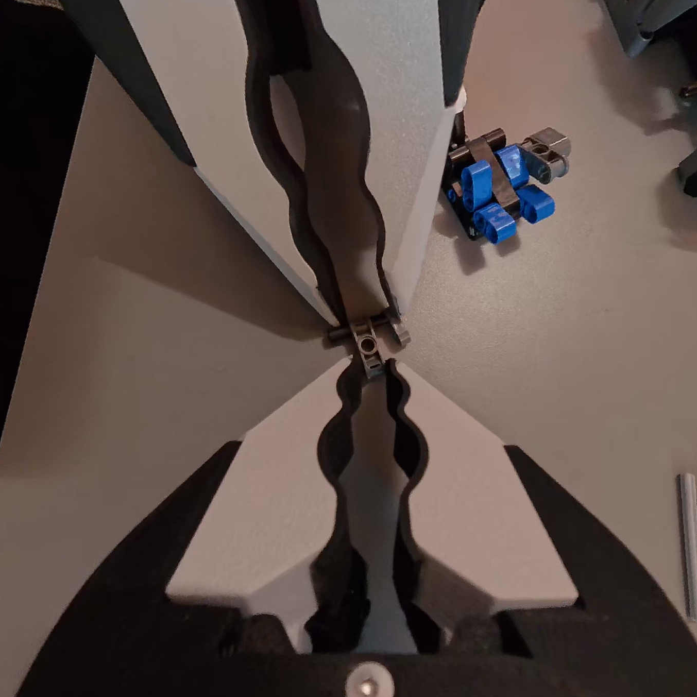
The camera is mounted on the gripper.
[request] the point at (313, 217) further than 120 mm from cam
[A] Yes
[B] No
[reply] [A] Yes
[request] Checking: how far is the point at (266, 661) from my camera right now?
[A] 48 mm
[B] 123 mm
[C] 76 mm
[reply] [A] 48 mm
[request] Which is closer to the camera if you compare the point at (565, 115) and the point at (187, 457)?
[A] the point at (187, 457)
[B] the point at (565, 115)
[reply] [A] the point at (187, 457)
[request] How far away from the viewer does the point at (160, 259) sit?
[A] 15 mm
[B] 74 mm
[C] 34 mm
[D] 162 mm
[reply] [D] 162 mm
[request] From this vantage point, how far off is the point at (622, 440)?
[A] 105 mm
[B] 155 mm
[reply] [B] 155 mm
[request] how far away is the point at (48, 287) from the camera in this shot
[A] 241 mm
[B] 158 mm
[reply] [B] 158 mm
